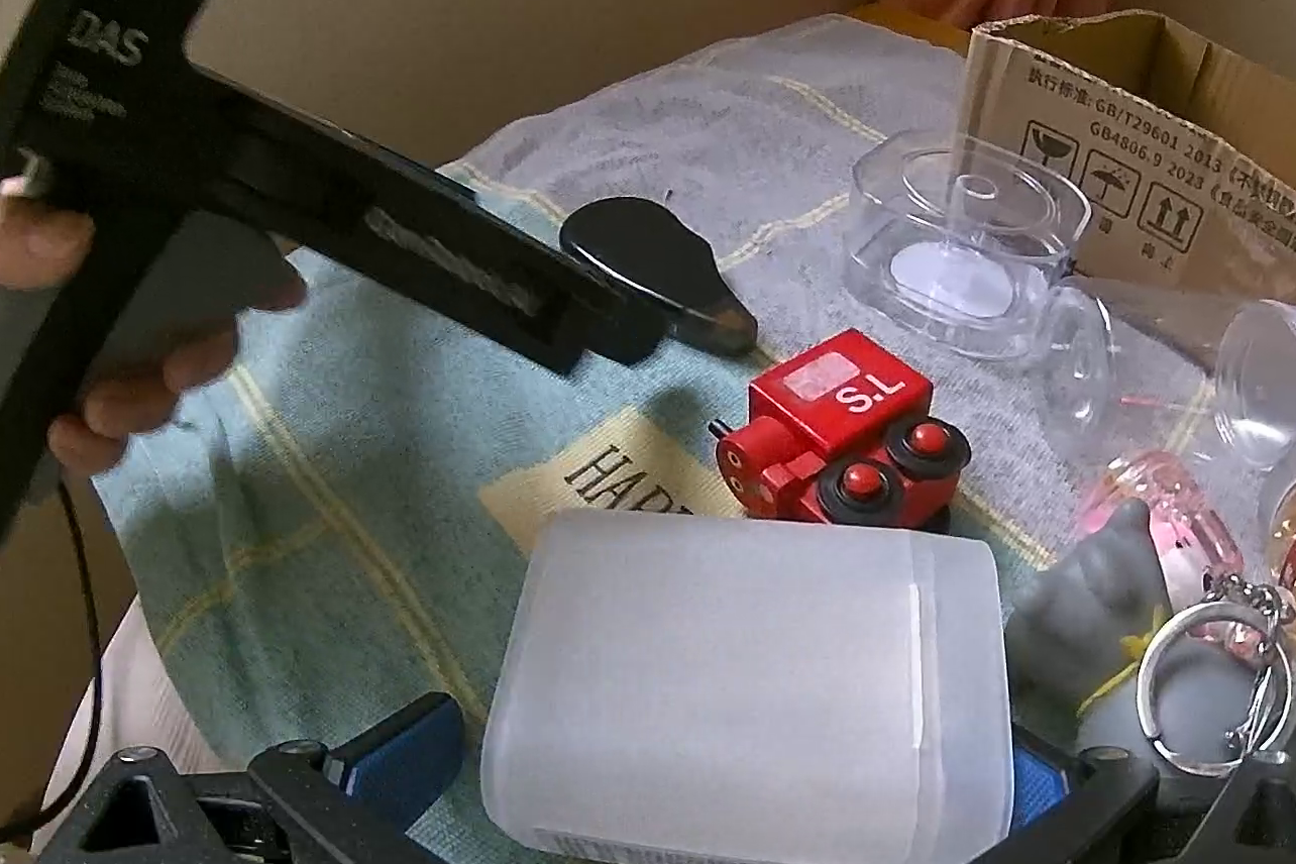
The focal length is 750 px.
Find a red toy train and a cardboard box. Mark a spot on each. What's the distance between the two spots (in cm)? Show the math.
Red toy train: at (843, 441), depth: about 16.0 cm
Cardboard box: at (1218, 177), depth: about 17.6 cm
Gap in the image plane: about 16.0 cm
Depth gap = 17.6 - 16.0 = 1.6 cm
Straight-line distance = sqrt(gap in the image plane^2 + depth gap^2) = sqrt(16.0^2 + 1.6^2) = 16.1 cm
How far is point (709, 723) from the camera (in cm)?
11.3
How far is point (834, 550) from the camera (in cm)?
13.2
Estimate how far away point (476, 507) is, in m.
0.182
